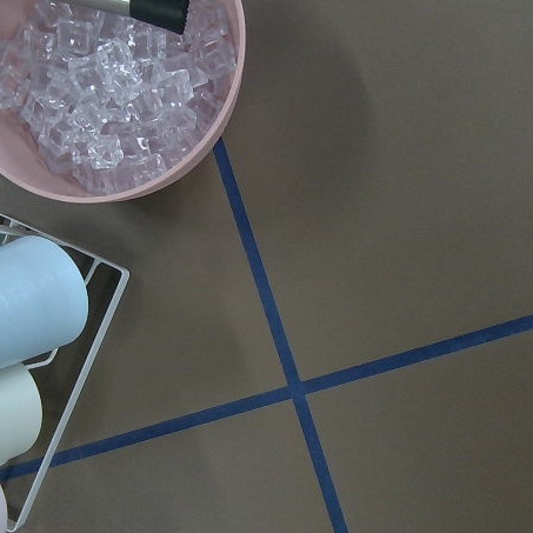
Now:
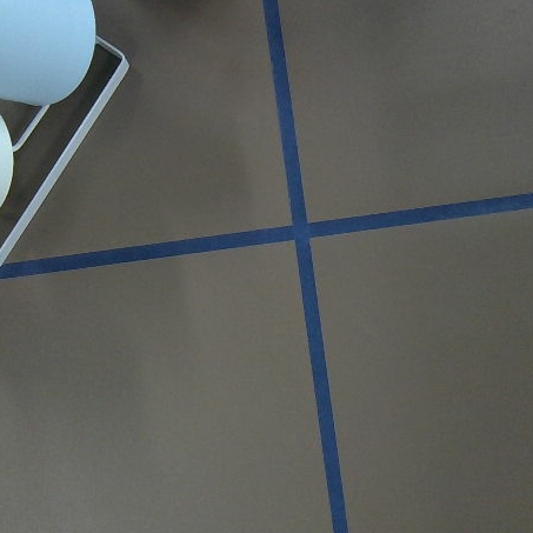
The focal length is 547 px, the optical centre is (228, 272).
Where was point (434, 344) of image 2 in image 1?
[436, 475]
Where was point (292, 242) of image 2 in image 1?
[290, 401]
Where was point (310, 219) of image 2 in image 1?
[302, 378]
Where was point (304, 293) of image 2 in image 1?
[309, 445]
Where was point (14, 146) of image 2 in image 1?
[49, 357]
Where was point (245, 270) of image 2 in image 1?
[254, 431]
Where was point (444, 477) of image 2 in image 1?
out of view
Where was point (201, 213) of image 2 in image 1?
[208, 387]
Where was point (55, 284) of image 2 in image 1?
[99, 464]
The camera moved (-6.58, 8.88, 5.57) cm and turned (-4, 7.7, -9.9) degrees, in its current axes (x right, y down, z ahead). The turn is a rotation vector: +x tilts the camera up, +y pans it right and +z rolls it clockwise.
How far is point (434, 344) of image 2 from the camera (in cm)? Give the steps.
Same point in image 1: (436, 475)
Lens distortion: small
Without the rotation = (436, 475) rotated by (4, -7.7, 9.9) degrees = (320, 451)
Shift in x = 320 - 434 = -114 px
Pixels from centre = 320 - 228 = 92 px
Depth = (focal length × move right - pixels from centre × move ahead) / shift = (547 × (-6.58) - 92 × 5.57) / (-114) = (-3599.26 - 512.44) / (-114) = -4111.7 / (-114) = 36.1 cm
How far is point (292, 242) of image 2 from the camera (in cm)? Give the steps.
Same point in image 1: (290, 401)
Lens distortion: small
Without the rotation = (290, 401) rotated by (4, -7.7, 9.9) degrees = (197, 363)
Shift in y = 363 - 242 = 121 px
Pixels from centre = 363 - 272 = 91 px
Depth = (focal length × move down - pixels from centre × move ahead) / shift = (547 × 8.88 - 91 × 5.57) / 121 = (4857.36 - 506.87) / 121 = 4350.49 / 121 = 36.0 cm
